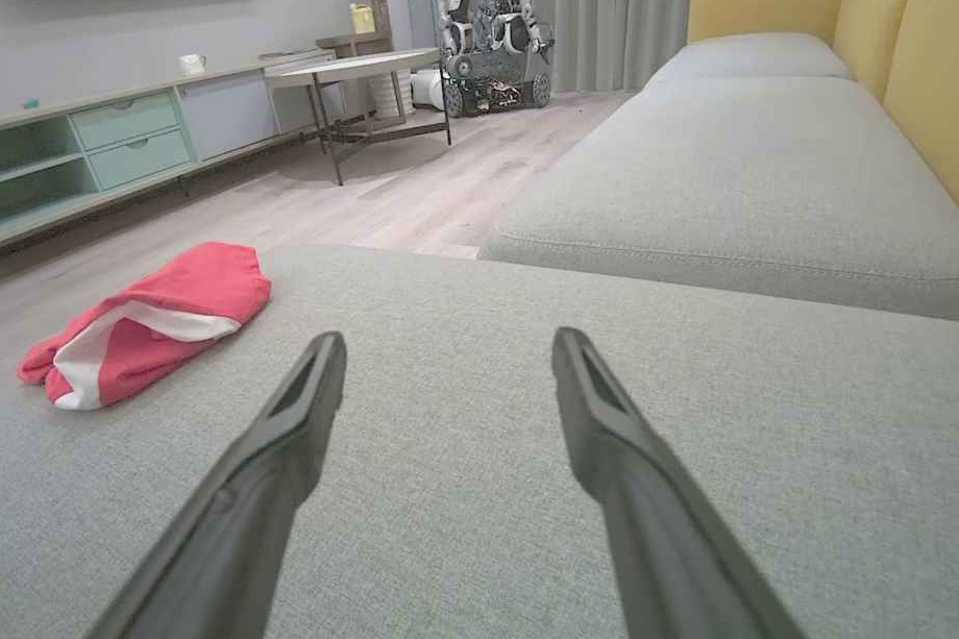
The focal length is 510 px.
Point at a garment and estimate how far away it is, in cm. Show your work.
Location: (161, 322)
Opposite edges: (47, 392), (257, 260)
Apparent span = sqrt((257 - 47)^2 + (392 - 260)^2) = 248 px
Real span: about 20.7 cm
Distance from the camera = focal length * real span / apparent span = 510 * 20.7 / 248 = 42.6 cm
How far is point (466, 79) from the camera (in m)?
3.260
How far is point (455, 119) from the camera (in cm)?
327.2
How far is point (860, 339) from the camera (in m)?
0.333
